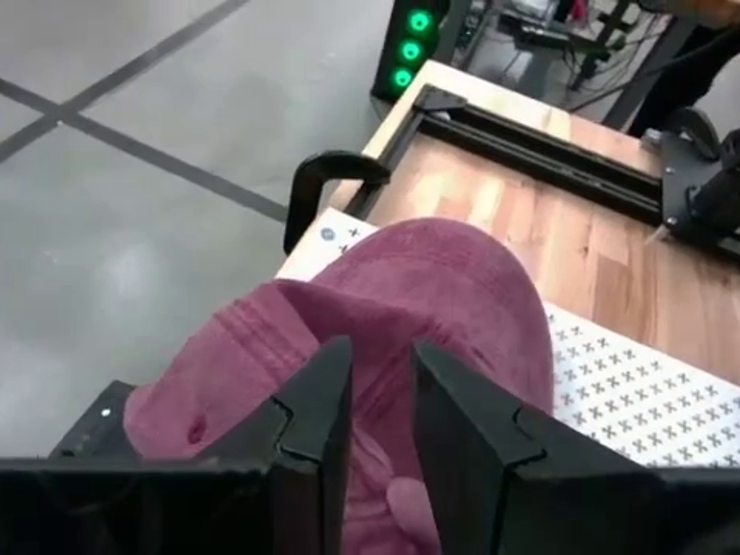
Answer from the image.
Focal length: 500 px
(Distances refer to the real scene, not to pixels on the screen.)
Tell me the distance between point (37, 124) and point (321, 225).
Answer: 6.0 feet
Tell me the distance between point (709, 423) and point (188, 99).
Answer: 6.6 feet
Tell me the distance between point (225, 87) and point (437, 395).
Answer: 7.1 feet
